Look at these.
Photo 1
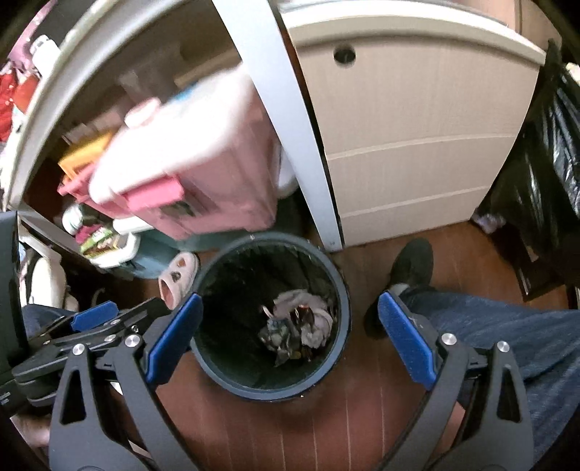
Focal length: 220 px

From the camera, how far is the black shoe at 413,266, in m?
0.473 m
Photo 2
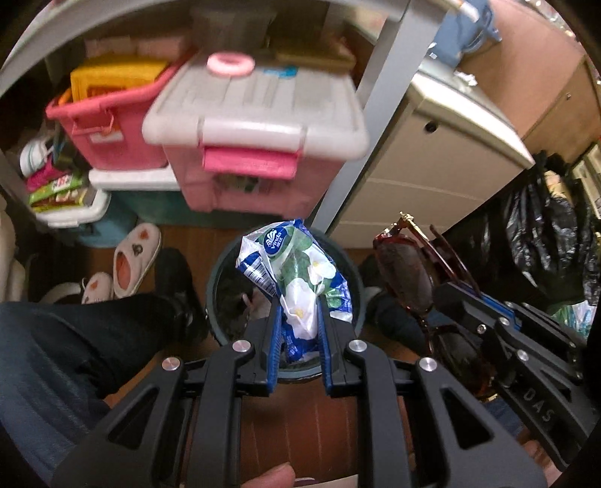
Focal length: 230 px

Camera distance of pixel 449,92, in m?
0.257 m
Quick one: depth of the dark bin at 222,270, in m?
0.370 m
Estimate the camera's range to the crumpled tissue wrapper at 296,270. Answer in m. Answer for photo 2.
0.120 m
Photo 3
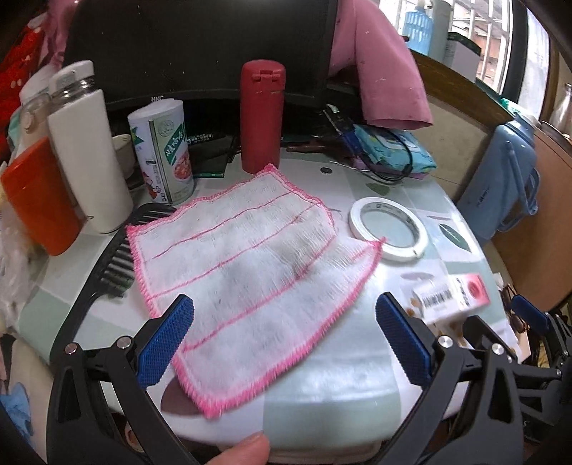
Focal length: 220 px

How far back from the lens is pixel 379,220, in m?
0.257 m
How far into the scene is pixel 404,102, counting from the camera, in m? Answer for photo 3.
0.244 m
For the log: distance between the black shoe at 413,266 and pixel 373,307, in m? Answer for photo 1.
0.139 m
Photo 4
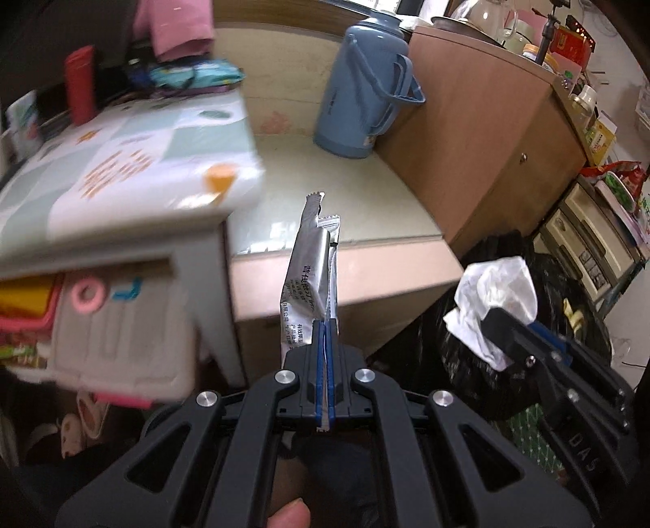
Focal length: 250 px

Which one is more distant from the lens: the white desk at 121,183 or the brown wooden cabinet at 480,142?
the brown wooden cabinet
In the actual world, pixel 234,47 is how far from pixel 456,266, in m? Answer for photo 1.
0.722 m
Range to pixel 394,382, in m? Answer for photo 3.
0.123 m
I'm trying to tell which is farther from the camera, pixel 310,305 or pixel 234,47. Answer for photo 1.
pixel 310,305
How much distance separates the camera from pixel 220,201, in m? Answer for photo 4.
0.168 m
